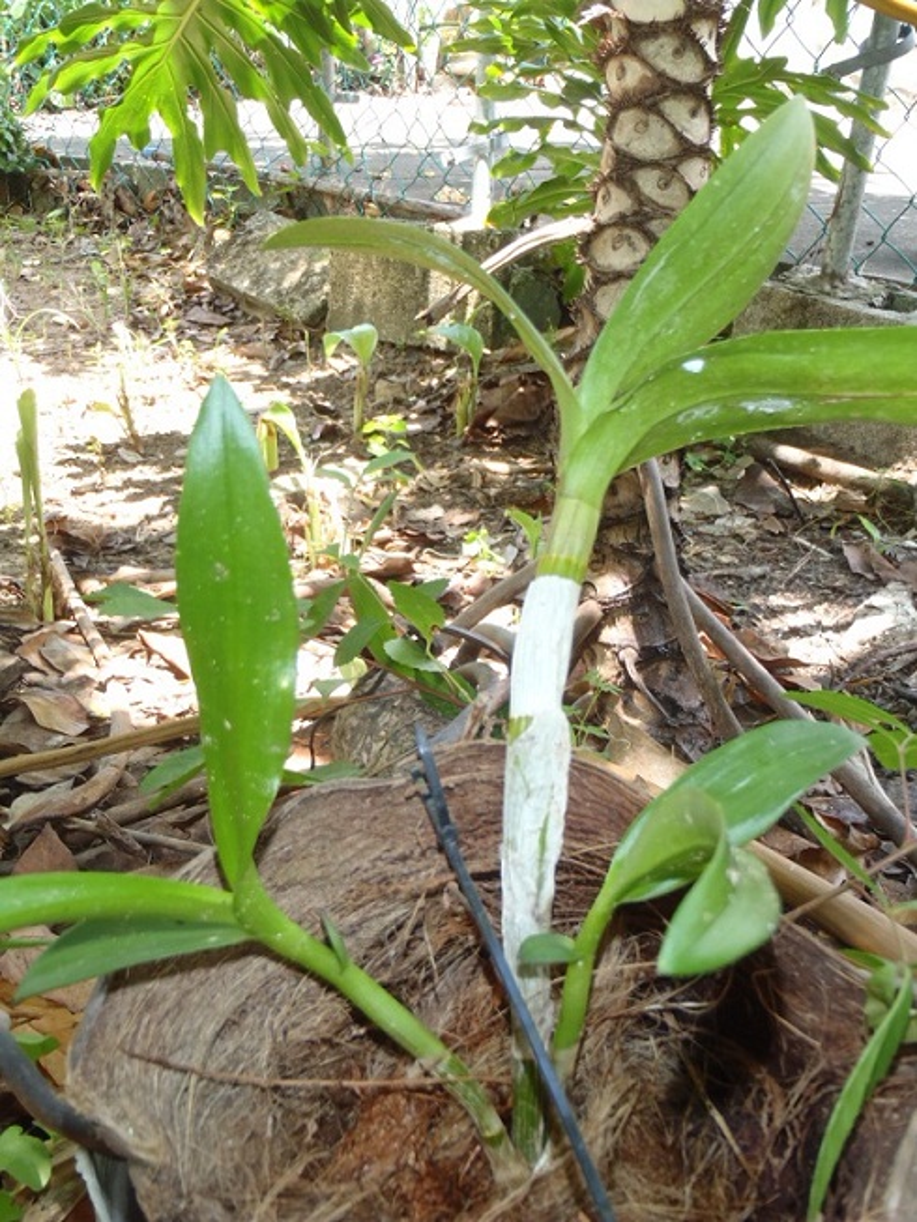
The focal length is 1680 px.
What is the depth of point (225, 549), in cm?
120.9
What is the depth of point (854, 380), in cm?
120.4
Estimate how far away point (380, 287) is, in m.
3.07
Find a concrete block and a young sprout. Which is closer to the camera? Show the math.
Concrete block: at (403, 289), depth ~ 303.8 cm
Young sprout: at (363, 356), depth ~ 246.6 cm
Depths: 246.6 < 303.8
Closer: young sprout
